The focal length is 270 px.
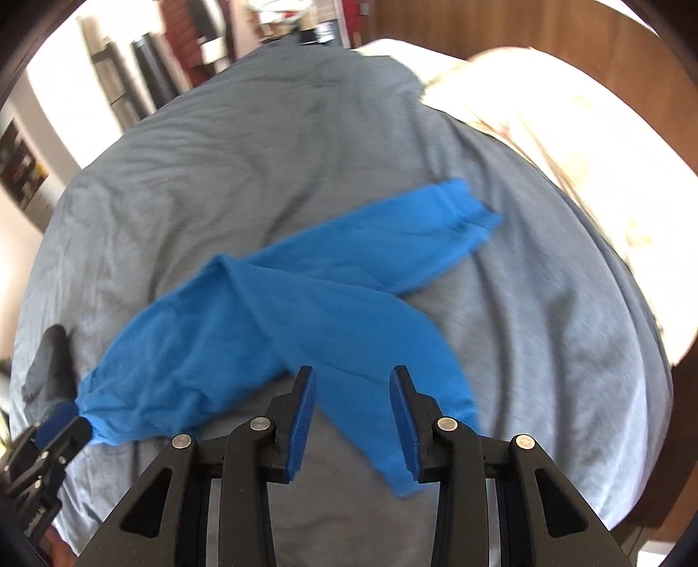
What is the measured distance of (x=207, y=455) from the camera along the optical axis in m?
0.063

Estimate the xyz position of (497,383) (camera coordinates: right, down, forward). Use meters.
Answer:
(0.137, 0.082, 0.221)

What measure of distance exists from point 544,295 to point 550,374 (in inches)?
3.37

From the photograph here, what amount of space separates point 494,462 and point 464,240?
28.0cm

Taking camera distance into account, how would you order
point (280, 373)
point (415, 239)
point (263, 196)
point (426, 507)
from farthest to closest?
1. point (263, 196)
2. point (415, 239)
3. point (280, 373)
4. point (426, 507)

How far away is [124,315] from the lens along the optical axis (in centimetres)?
31.7

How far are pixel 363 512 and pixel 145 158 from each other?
928 millimetres

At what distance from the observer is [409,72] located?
17.56 inches

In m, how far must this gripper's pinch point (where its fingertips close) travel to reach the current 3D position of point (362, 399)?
0.112

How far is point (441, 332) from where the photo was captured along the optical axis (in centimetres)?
26.3

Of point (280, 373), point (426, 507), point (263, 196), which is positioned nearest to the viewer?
point (426, 507)

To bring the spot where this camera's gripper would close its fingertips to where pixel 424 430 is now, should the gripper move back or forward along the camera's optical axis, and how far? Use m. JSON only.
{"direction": "back", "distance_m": 0.055}

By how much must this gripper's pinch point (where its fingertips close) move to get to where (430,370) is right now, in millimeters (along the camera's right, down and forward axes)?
(67, 27, 97)

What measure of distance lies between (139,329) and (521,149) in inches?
24.13

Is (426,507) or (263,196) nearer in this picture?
(426,507)

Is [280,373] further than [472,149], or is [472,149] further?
[472,149]

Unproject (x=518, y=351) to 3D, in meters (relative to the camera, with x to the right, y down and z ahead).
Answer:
(0.166, 0.054, 0.231)

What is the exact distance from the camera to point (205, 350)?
0.259 metres

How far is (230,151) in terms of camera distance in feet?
1.483

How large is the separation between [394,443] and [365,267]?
7.44 inches

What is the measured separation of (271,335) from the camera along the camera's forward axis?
252 mm

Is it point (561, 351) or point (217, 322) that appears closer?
point (561, 351)

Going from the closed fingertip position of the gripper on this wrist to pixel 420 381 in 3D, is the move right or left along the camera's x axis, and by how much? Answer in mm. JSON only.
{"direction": "right", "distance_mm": 57}

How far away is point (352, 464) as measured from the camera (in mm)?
211

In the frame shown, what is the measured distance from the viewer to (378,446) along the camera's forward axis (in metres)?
0.216

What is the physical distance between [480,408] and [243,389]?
23.2cm

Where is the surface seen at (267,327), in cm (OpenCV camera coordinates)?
(-8.5, 2.9, 25.6)
